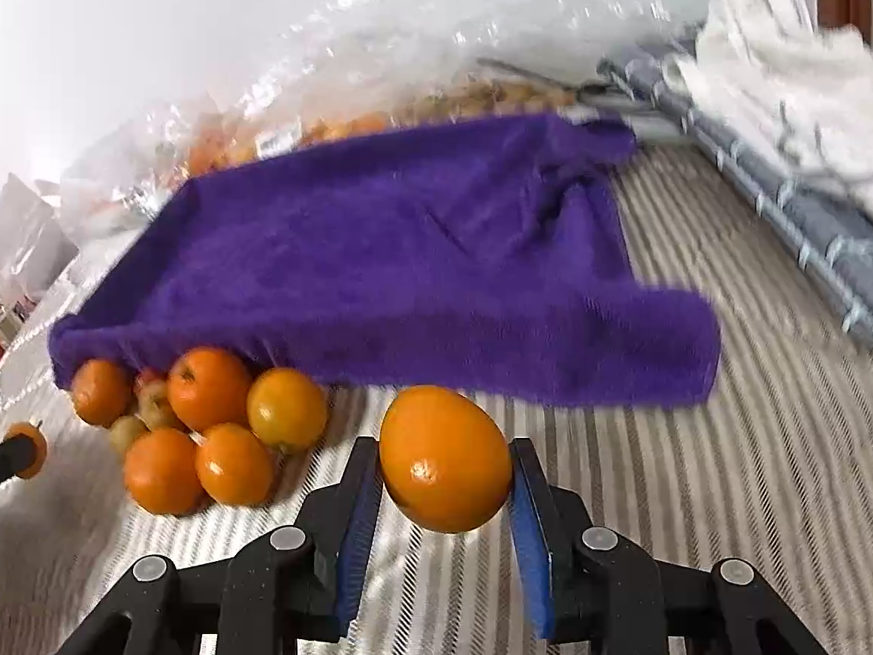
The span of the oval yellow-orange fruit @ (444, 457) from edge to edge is 3 centimetres.
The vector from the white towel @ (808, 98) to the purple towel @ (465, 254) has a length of 23 centimetres.
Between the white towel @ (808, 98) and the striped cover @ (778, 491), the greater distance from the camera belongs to the white towel.
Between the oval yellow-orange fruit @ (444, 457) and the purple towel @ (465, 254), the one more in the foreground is the oval yellow-orange fruit.
